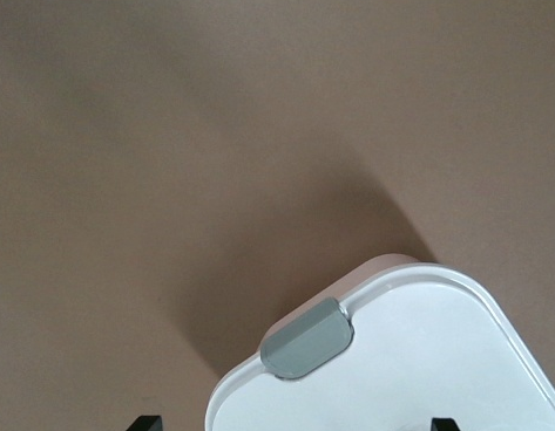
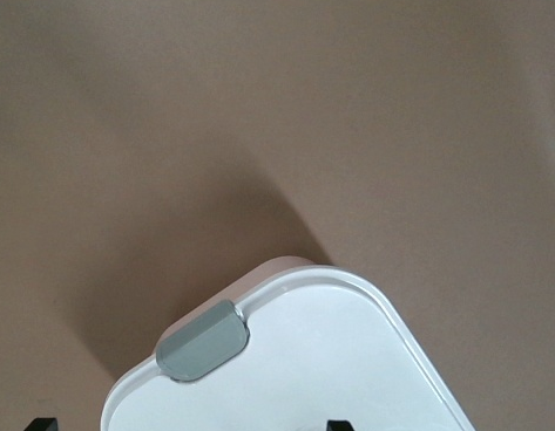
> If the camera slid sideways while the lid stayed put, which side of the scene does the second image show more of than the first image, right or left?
right
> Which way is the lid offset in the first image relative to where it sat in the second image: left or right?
right
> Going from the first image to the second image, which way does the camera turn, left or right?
right
